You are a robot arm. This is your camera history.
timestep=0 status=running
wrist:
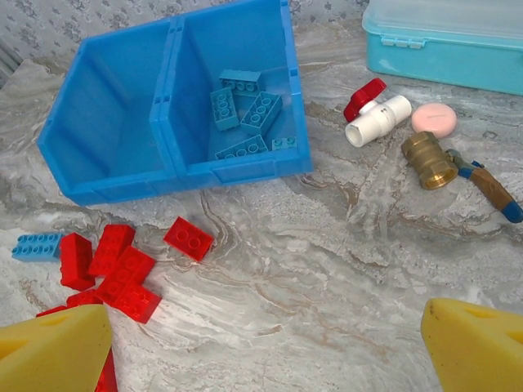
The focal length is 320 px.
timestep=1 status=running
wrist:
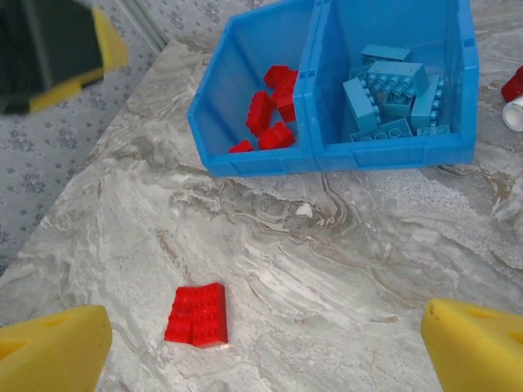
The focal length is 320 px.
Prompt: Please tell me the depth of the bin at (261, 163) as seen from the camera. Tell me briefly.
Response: Depth: 39.2cm.

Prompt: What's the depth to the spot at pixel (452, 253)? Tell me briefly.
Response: Estimated at 29.6cm.

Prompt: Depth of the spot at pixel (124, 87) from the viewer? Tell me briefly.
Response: The camera is 79.1cm from the spot at pixel (124, 87).

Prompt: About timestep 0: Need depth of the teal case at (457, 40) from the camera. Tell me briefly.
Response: The depth is 36.0cm.

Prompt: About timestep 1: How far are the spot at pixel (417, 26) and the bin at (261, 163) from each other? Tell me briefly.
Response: 28.2cm or so.

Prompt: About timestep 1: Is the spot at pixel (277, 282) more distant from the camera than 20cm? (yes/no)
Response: Yes.

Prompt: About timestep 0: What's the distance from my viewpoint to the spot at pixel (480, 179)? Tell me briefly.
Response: The camera is 33.1cm from the spot at pixel (480, 179).

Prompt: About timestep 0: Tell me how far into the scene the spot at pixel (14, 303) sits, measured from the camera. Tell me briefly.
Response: The spot at pixel (14, 303) sits about 39.0cm away.

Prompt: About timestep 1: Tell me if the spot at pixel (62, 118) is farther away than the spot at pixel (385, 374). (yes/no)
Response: Yes.

